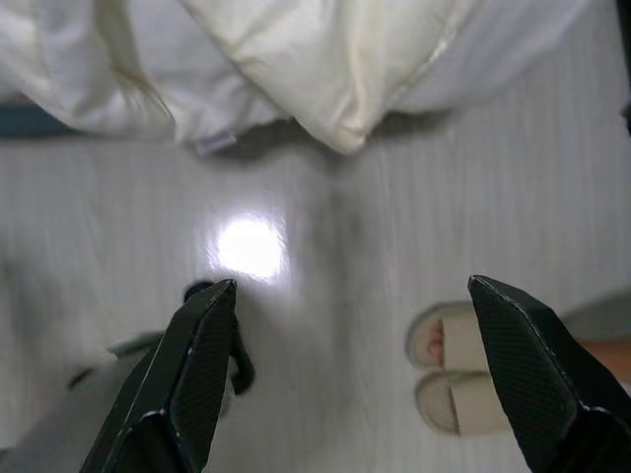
What is the depth separation between the point at 523,323 and the beige sandal at 464,341, the farther of the two? Answer: 53.9 cm
how far between the point at 509,276 and the beige sandal at 464,341 Answer: 13.9 cm
Which is nearer to us in this shot, the point at 509,276 or the point at 201,19? Answer: the point at 201,19
What's the range from the camera to the point at 396,302? Answer: 64.6 cm
the point at 396,426 further than 100 cm from cam
(Y/N) Answer: N
When you look at this picture and think about how far things are from the camera, which would you say is nearer, the point at 307,77 or the point at 488,123? Answer: the point at 307,77
Let me check the distance from the point at 523,323 to the point at 396,426. Answer: 64.4 cm
